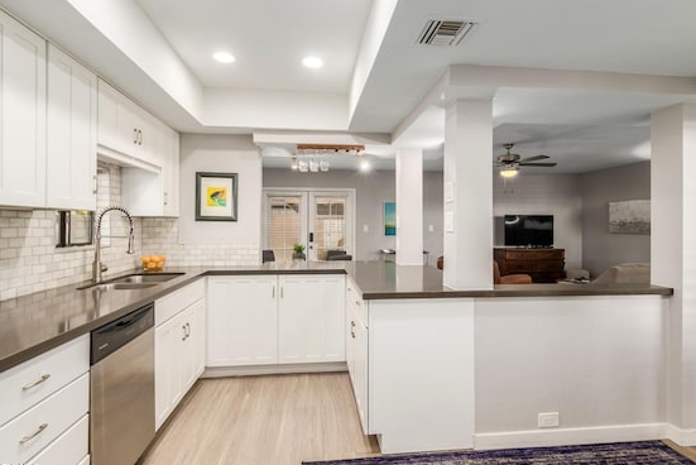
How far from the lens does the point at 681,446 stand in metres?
2.31

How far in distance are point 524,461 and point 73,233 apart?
10.3 ft

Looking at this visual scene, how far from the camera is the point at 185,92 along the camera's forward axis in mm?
2967

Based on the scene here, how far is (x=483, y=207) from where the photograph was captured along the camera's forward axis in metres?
2.29

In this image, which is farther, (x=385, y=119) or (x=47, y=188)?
(x=385, y=119)

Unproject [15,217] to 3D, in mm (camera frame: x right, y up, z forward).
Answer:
(-1798, 80, 2081)

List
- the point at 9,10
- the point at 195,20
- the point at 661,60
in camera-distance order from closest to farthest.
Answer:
1. the point at 9,10
2. the point at 661,60
3. the point at 195,20

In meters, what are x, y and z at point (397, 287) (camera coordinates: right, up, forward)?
(0.31, -0.35, 2.38)

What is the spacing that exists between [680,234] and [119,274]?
13.2 feet

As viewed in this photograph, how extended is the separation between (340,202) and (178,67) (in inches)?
178

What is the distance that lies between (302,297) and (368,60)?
2068mm

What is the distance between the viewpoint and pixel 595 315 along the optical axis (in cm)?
233

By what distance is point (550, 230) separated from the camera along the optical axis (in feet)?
25.3

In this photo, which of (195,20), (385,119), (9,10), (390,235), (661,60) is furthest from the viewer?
(390,235)

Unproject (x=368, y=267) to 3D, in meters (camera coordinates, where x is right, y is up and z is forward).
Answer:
(0.19, -0.33, 3.57)

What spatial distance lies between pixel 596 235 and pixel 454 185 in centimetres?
674

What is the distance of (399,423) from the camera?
2226mm

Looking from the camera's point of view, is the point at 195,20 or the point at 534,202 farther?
the point at 534,202

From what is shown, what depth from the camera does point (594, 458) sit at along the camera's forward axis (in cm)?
218

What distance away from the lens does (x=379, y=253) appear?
7225 mm

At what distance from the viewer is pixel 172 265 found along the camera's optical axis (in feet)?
12.3

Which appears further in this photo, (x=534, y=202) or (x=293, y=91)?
(x=534, y=202)

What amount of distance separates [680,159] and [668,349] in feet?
3.96
